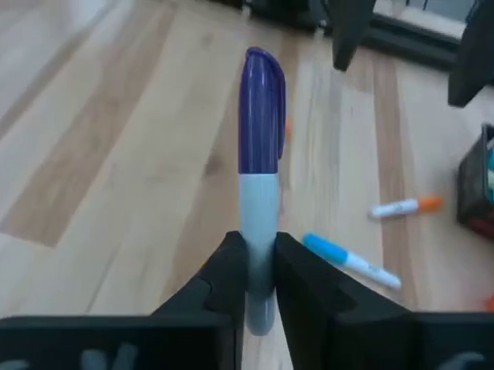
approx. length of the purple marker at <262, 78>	3.3 inches
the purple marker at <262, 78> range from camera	3.7 inches
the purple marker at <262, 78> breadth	0.4 inches
